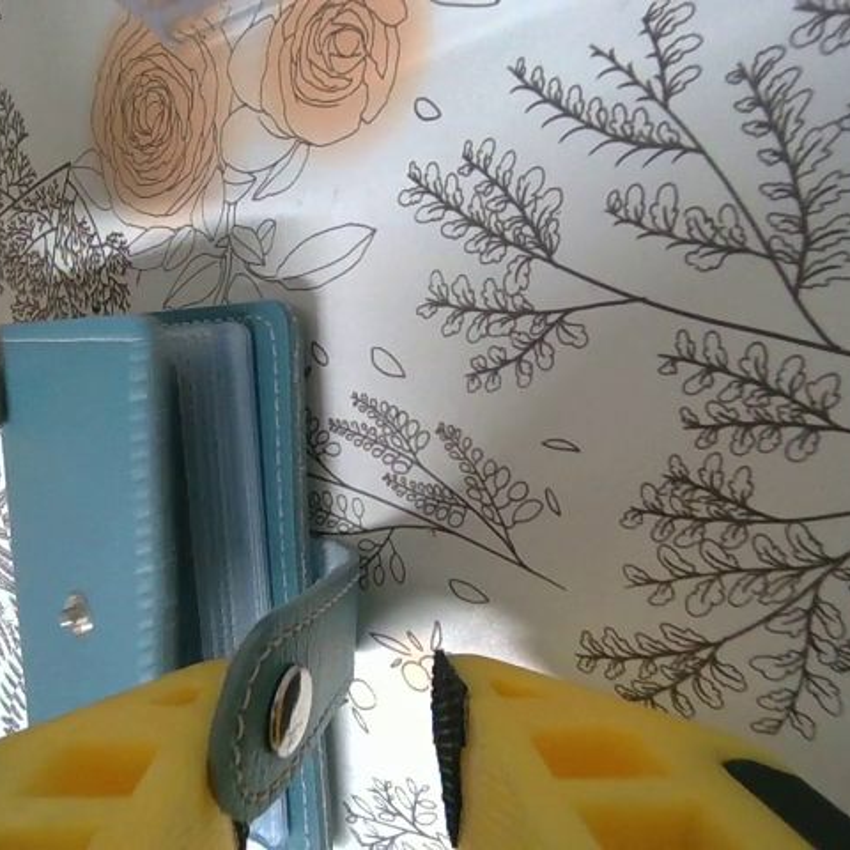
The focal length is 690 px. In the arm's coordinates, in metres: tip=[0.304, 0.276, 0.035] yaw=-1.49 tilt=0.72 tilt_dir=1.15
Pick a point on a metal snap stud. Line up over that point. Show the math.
Metal snap stud: at (293, 695)
Spot straight below the gripper: (345, 687)
Offset right in the picture ≈ -0.001 m
Offset up in the picture ≈ 0.003 m
Picture right, in the arm's axes = (cos(yaw), sin(yaw)) = (cos(-1.49), sin(-1.49)) = (0.081, -0.997)
Picture up, in the arm's axes = (-sin(yaw), cos(yaw)) = (0.997, 0.081)
Move = offset right × picture right + offset up × picture up = -0.001 × (0.081, -0.997) + 0.003 × (0.997, 0.081) = (0.003, 0.001) m
Goal = tip + move = (0.304, 0.276) + (0.003, 0.001) = (0.307, 0.277) m
Distance to move = √(0.003² + 0.001²) = 0.003 m
Lined up to begin with (within 0.02 m)? 0.003 < 0.02, so yes
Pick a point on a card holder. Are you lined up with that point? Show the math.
Card holder: at (151, 441)
Spot straight below the gripper: (345, 687)
Offset right in the picture ≈ -0.031 m
Offset up in the picture ≈ 0.033 m
Picture right, in the arm's axes = (cos(yaw), sin(yaw)) = (cos(-1.49), sin(-1.49)) = (0.081, -0.997)
Picture up, in the arm's axes = (-sin(yaw), cos(yaw)) = (0.997, 0.081)
Move = offset right × picture right + offset up × picture up = -0.031 × (0.081, -0.997) + 0.033 × (0.997, 0.081) = (0.030, 0.034) m
Goal = tip + move = (0.304, 0.276) + (0.030, 0.034) = (0.334, 0.310) m
Distance to move = √(0.030² + 0.034²) = 0.045 m
Lined up (within 0.02 m)? 0.045 ≥ 0.02, so no
